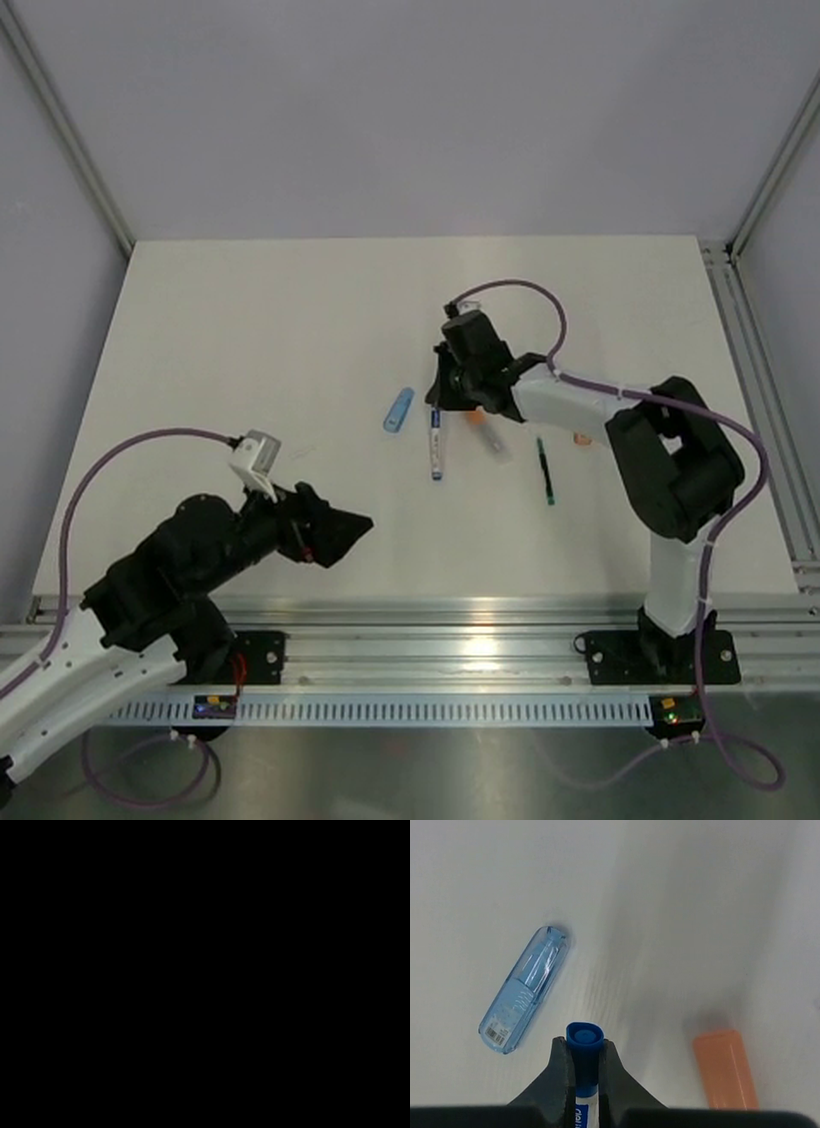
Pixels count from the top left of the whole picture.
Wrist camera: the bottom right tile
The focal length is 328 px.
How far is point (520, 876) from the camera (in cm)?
19.2
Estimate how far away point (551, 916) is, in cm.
18.9
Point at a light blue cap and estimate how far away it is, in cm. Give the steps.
Location: (524, 990)
Endpoints: (491, 1048), (560, 928)
Size in pixels = sqrt((560 - 491)^2 + (1048 - 928)^2) = 138 px
Physical size: about 8.5 cm
Depth = focal length * physical size / size in pixels = 328 * 8.5 / 138 = 20.2 cm
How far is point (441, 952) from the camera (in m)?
0.219
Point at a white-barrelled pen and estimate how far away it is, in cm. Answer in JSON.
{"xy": [585, 1043], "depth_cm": 12.6}
